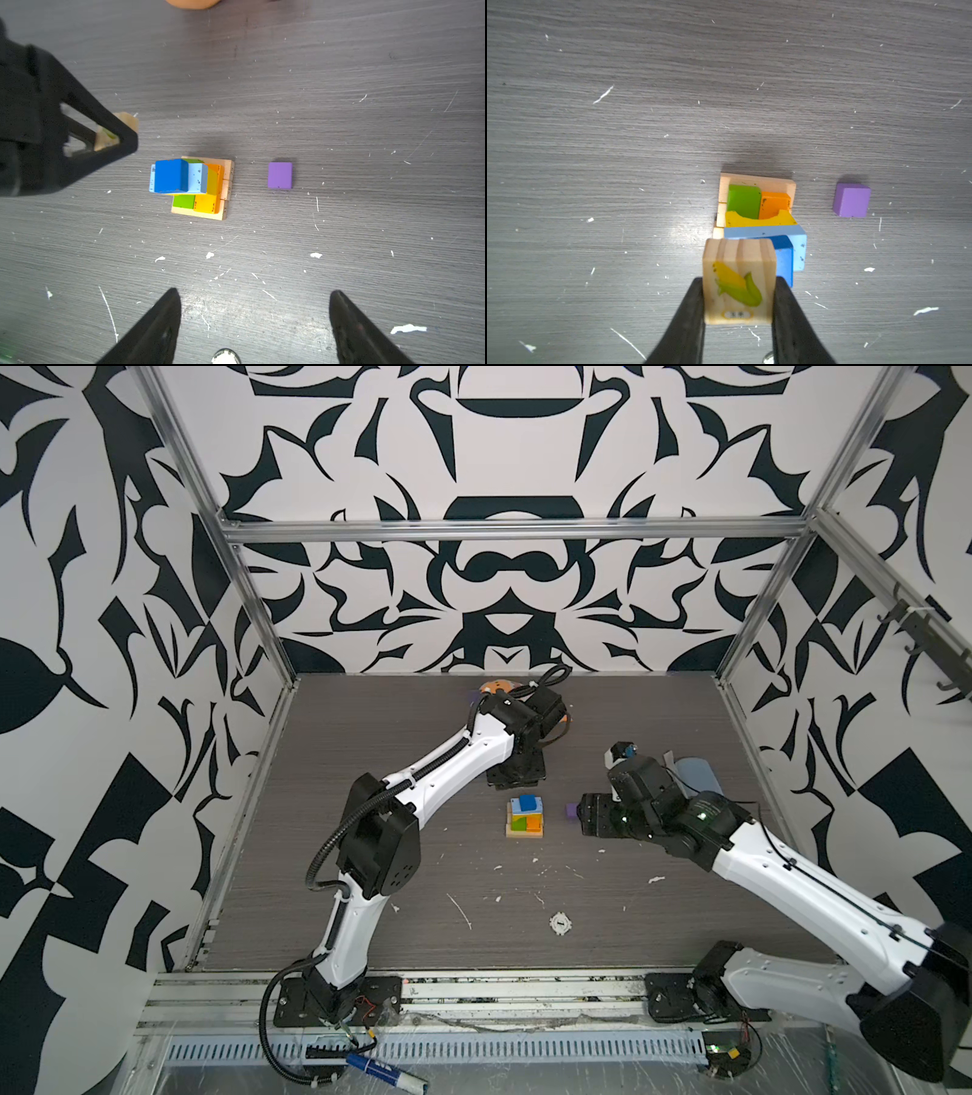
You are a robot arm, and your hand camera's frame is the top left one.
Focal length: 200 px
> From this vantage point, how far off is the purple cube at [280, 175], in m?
0.251 metres
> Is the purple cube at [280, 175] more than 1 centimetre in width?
yes
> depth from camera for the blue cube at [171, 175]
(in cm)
20.1 centimetres
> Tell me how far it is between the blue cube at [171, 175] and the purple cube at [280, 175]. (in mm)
123 millimetres
